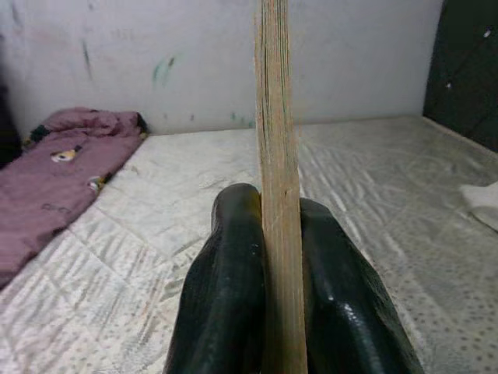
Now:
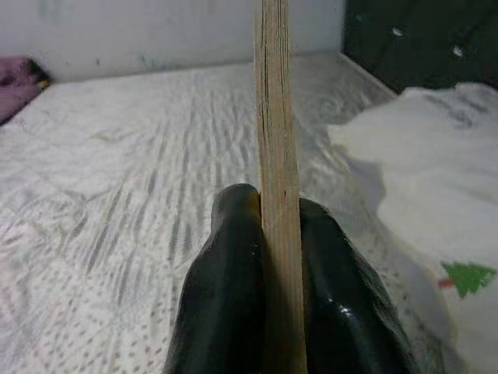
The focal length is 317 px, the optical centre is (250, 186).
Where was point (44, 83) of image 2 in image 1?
[144, 135]
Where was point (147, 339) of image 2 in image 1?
out of view
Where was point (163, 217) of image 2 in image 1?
hidden
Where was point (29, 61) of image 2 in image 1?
[138, 115]
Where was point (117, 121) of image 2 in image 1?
[229, 173]
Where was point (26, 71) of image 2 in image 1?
[134, 123]
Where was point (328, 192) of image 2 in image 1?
[485, 254]
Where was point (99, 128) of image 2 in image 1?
[213, 178]
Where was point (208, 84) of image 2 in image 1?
[302, 141]
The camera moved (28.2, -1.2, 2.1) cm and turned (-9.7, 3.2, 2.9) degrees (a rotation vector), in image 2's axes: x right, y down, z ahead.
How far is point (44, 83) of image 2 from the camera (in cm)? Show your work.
In image 1: (144, 135)
Lens distortion: small
Without the rotation = (144, 135) rotated by (9.7, -3.2, -2.9) degrees = (115, 82)
Shift in x = 115 - 44 = 71 px
Pixels from centre = 115 - 250 = -135 px
Depth = (focal length * move right - pixels from centre * move ahead) / shift = (317 * 28.2 - (-135) * 2.1) / 71 = (8939.4 - (-283.5)) / 71 = 9222.9 / 71 = 129.9 cm
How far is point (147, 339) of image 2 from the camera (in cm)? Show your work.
In image 1: out of view, so can't triangulate
Depth ~ 43.1 cm
